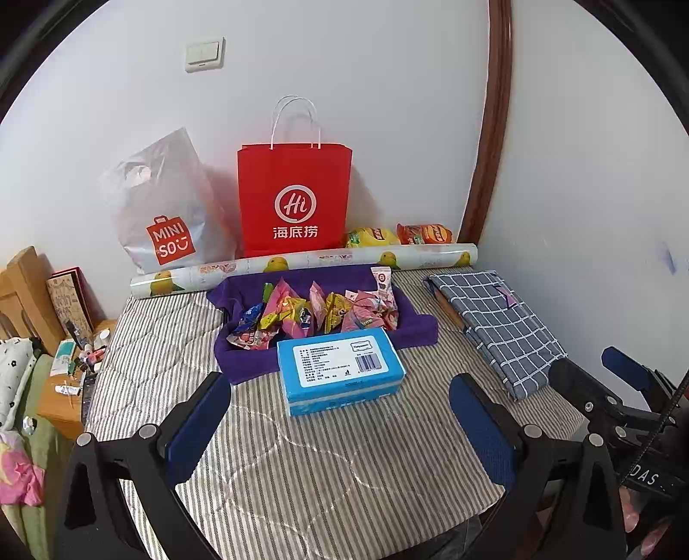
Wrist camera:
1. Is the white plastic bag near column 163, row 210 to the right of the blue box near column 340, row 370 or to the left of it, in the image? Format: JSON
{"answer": "left"}
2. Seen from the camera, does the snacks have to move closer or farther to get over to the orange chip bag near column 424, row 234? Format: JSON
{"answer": "farther"}
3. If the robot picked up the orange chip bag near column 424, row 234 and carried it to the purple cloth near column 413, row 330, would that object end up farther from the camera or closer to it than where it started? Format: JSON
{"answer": "closer"}
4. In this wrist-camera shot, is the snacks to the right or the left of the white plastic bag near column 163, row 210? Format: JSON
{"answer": "right"}
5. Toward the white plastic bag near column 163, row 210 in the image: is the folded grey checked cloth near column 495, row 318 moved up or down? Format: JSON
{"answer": "up"}
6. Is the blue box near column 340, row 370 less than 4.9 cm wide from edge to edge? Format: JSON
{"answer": false}
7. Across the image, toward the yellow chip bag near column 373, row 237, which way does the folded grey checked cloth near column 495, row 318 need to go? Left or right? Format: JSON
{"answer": "left"}
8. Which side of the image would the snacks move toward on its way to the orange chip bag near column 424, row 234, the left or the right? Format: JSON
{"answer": "right"}
